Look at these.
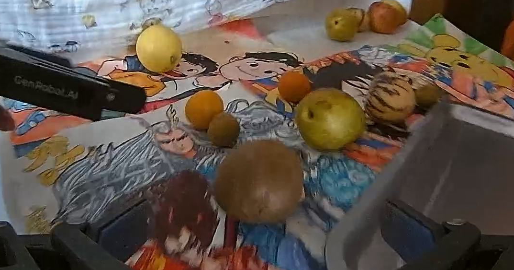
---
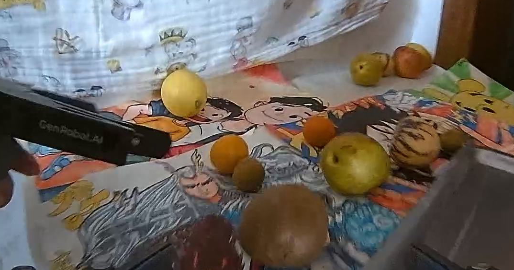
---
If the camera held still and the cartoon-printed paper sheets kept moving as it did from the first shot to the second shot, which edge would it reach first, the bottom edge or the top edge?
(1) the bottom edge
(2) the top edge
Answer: 1
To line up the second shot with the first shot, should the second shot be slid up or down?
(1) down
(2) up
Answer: 2
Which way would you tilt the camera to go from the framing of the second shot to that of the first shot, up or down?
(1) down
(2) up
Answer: 1
